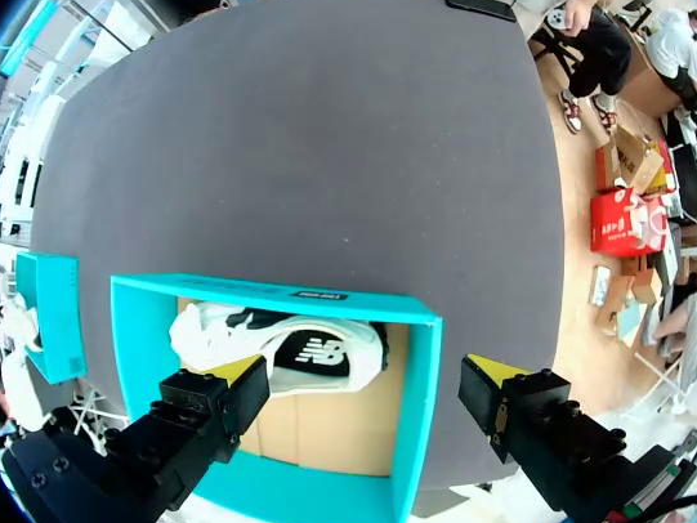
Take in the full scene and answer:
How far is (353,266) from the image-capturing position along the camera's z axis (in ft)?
1.145

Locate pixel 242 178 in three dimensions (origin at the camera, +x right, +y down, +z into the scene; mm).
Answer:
(-158, -122, 371)

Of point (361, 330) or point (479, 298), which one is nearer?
point (361, 330)

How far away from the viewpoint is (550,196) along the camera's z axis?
320 mm

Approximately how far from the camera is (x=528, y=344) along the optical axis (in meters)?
0.319

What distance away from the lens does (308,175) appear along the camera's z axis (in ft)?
1.179

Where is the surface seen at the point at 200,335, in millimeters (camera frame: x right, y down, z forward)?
(-180, 89, 286)

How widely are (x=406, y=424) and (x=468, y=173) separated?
0.335 metres

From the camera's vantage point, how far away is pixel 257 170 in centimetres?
36.8

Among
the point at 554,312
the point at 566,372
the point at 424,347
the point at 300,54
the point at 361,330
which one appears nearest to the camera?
the point at 424,347

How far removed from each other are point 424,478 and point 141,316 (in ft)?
1.615

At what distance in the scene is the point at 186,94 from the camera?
0.395 meters

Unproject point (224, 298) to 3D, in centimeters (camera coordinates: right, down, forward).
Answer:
(-10.8, 3.2, 21.9)

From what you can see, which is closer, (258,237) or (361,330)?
(361,330)

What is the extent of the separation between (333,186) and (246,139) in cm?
16.5

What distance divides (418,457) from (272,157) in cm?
41.0

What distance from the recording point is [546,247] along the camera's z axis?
32.0 cm

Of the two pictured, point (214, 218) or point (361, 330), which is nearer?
point (361, 330)

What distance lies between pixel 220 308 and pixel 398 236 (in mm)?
240

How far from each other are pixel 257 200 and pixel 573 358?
151.2cm

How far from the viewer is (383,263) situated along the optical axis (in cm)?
34.5

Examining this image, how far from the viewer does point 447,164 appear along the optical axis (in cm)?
33.9

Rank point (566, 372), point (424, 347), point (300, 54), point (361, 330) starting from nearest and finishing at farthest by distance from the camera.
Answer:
point (424, 347)
point (361, 330)
point (300, 54)
point (566, 372)
